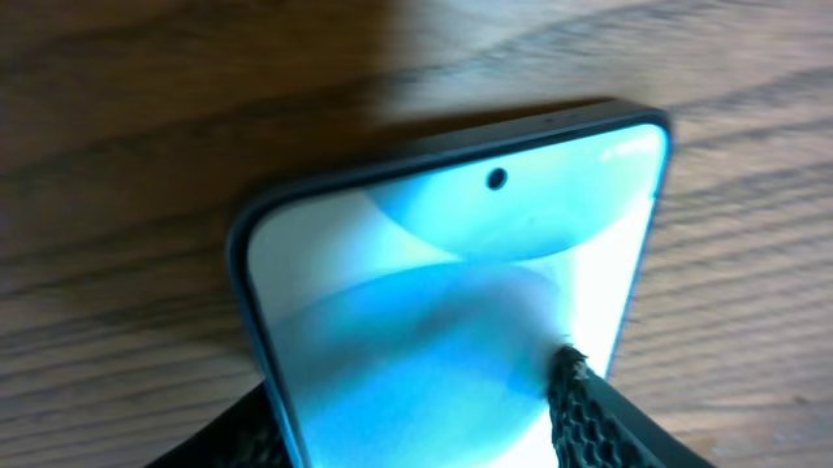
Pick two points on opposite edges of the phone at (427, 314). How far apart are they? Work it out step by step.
Actual size ≈ 7.7 cm
Opposite edges: (256, 348), (634, 273)
Size in the image = √((634 - 256)² + (348 - 273)²) = 385 px
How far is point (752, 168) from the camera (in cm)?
9.1
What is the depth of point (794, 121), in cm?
8.6
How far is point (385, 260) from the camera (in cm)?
7.1
